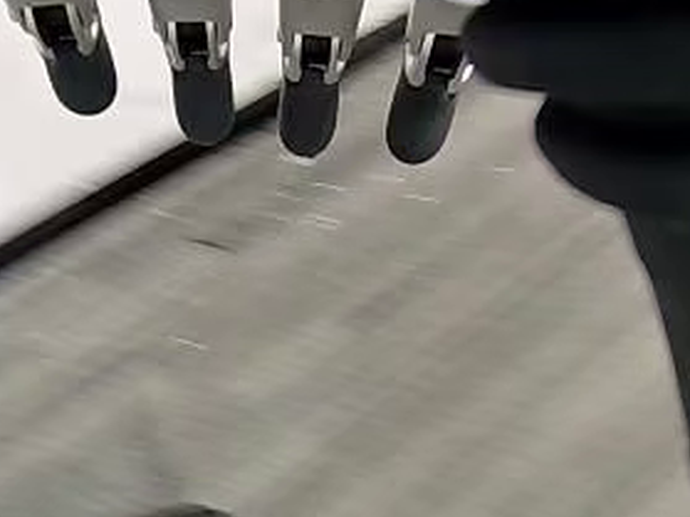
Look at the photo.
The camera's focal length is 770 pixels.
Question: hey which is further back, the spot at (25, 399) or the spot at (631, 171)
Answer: the spot at (25, 399)

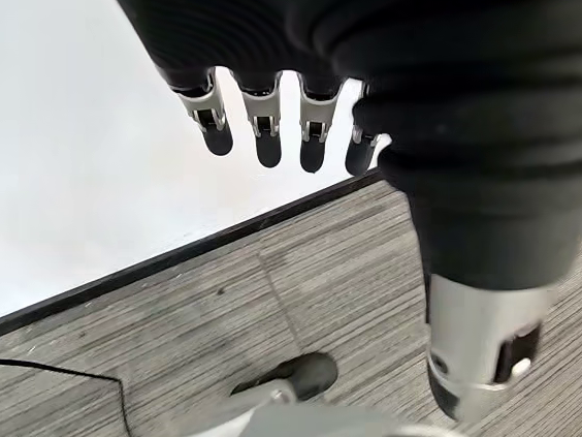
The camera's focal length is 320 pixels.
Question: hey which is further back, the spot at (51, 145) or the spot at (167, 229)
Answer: the spot at (167, 229)

